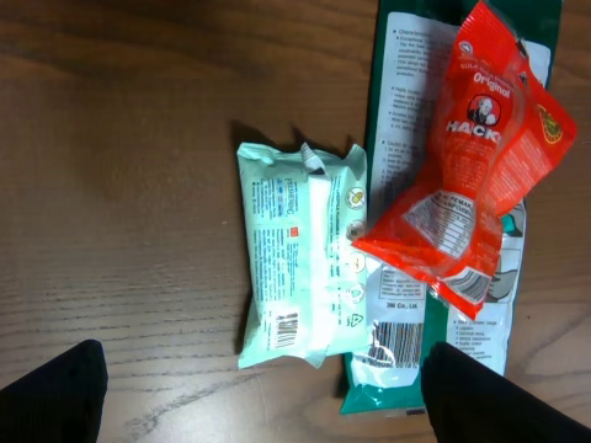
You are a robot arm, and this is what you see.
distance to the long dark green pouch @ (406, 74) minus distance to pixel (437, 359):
16.5 cm.
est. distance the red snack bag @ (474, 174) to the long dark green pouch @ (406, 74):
8.0 cm.
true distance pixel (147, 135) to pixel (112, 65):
4.0 cm.
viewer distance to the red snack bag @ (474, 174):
22.2 cm.
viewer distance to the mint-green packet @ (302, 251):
22.7 cm.
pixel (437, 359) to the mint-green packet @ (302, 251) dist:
13.9 cm.
